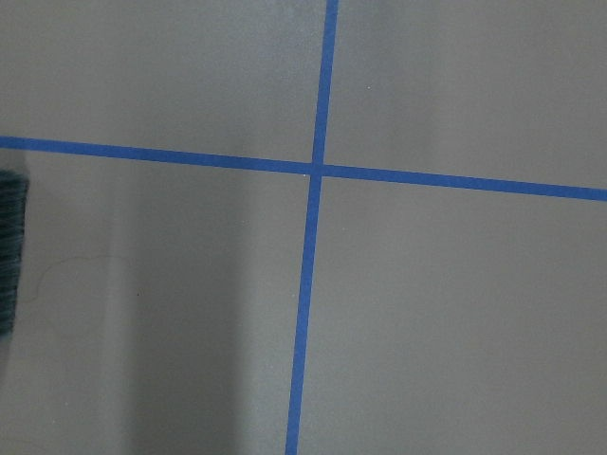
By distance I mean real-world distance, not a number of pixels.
How far from the point at (120,379) is the point at (535,27)?
=> 46.6 cm
depth of the point at (535,27)
=> 37.5 cm
How far is it from the point at (503,248) over to the point at (411,311)?
=> 9.6 cm
Distance from camera to the point at (124,413): does it exceed 90 cm?
=> no
What is the distance between the point at (124,413) and the point at (111,237), measured point to point?
=> 15.1 cm
